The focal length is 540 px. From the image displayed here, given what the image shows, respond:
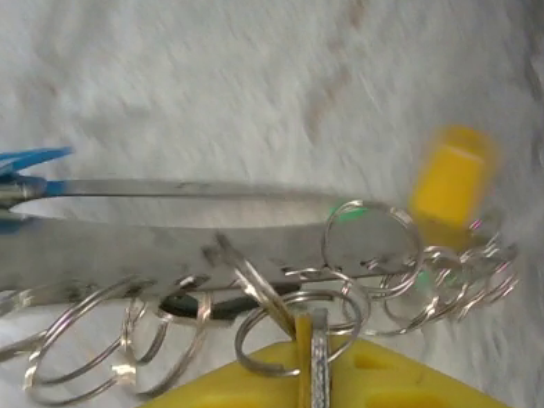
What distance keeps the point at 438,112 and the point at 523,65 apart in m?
0.048

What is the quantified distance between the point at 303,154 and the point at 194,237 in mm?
49

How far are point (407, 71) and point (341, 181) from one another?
0.056 meters

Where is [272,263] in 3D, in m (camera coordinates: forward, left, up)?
(0.184, 0.000, -0.020)

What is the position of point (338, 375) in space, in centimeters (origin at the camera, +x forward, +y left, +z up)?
(7.9, -1.0, -2.5)

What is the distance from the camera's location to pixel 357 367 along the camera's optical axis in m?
0.083

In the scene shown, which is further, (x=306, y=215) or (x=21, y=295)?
(x=306, y=215)

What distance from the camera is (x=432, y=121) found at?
20.7cm

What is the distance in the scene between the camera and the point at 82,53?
0.201 meters

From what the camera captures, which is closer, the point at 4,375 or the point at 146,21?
the point at 4,375

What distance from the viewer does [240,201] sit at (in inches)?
7.56

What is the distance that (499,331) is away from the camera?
18.9 centimetres

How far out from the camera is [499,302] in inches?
7.53

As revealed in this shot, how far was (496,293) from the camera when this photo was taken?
0.192 metres

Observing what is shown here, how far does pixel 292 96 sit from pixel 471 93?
74 millimetres

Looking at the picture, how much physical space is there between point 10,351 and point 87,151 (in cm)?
6.8

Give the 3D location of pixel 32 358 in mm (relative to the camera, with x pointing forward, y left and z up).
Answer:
(173, 73, -47)

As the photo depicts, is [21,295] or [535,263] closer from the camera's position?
[21,295]

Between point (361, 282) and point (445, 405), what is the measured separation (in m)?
0.116

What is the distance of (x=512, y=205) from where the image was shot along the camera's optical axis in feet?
0.661

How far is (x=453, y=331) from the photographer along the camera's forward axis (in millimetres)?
187
